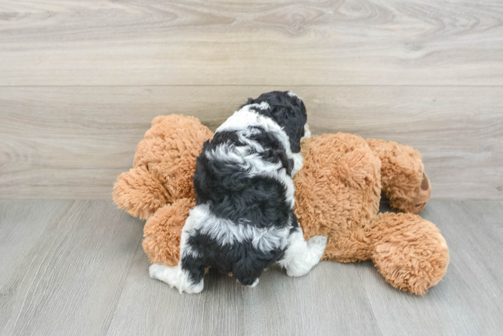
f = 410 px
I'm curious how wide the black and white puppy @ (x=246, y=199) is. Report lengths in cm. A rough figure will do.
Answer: Approximately 16 cm.
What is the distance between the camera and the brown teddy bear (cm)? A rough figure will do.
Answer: About 50 cm.
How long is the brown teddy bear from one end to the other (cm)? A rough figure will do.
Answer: Around 40 cm, longest side.
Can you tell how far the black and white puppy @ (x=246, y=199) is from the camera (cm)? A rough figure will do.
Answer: The black and white puppy @ (x=246, y=199) sits about 43 cm away.
